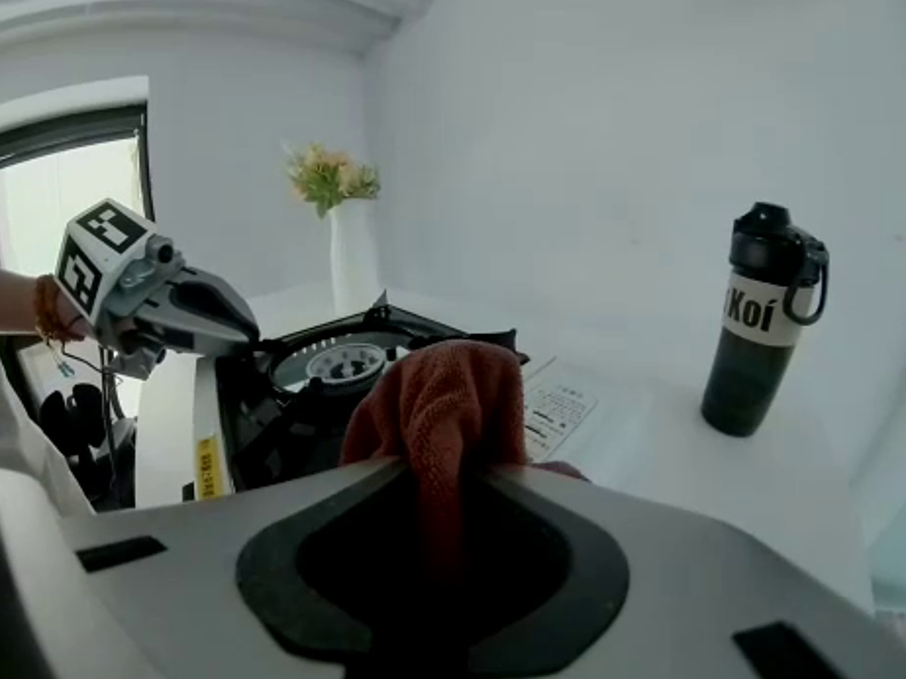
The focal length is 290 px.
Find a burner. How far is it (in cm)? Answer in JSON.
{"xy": [342, 364], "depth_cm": 25.5}
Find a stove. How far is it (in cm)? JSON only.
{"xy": [271, 385], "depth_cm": 21.5}
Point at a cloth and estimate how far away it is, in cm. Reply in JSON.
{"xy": [467, 417], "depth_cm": 10.1}
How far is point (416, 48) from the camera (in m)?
1.073
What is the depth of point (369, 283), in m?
0.574
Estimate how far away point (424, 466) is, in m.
0.094
